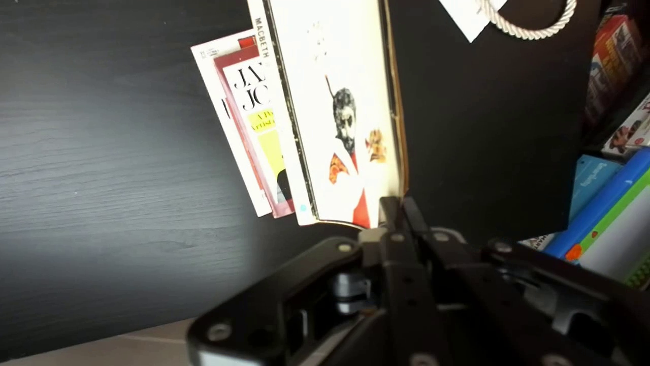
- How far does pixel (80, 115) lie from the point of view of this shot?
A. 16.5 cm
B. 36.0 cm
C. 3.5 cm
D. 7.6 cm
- B. 36.0 cm
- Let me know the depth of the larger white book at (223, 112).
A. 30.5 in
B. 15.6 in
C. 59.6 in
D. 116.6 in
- B. 15.6 in
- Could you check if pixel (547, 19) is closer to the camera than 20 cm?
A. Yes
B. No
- B. No
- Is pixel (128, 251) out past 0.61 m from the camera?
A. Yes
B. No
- B. No
